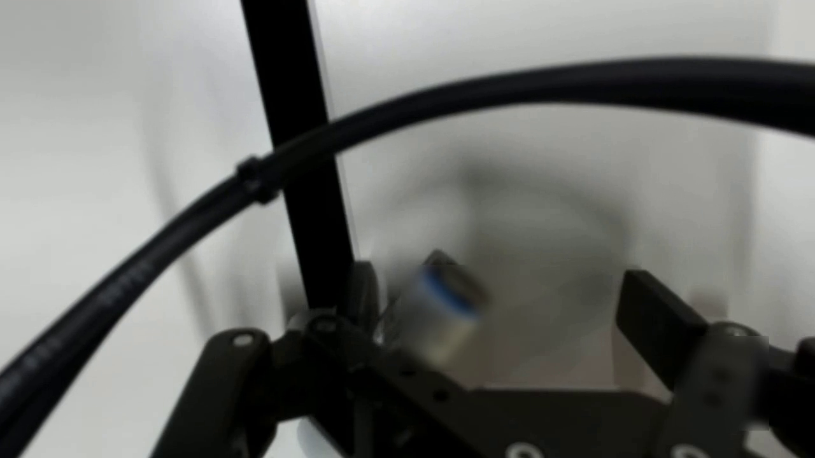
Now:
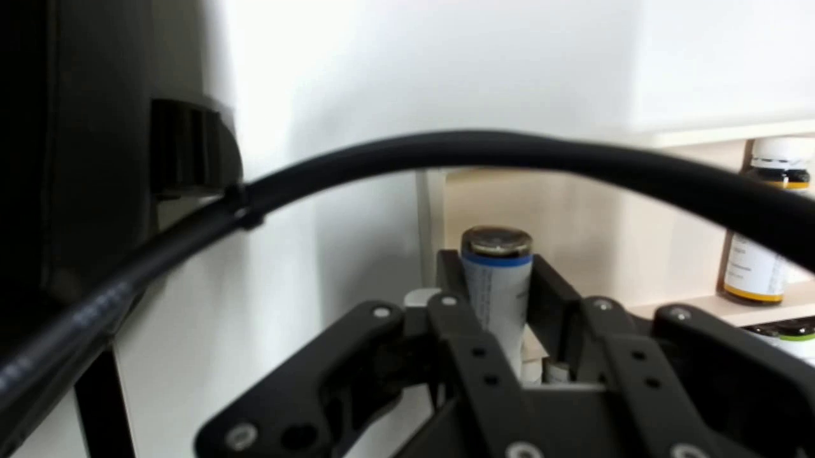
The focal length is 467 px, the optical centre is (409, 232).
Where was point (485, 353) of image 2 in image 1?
on the gripper
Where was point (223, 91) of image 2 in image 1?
out of view
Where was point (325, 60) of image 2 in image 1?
out of view
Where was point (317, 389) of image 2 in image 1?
on the gripper
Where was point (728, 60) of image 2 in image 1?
out of view
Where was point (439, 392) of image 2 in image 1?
on the gripper
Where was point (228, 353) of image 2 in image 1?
out of view
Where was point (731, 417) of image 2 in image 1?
on the gripper
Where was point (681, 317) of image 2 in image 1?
on the gripper
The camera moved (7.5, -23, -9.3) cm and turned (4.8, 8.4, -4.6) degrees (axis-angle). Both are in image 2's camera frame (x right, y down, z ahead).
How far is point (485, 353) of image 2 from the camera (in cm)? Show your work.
Same point in image 1: it moves with the camera, so can't triangulate
Estimated depth: about 9.7 cm
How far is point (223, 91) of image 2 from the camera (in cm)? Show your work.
Same point in image 1: out of view, so can't triangulate
Estimated depth: about 18.4 cm
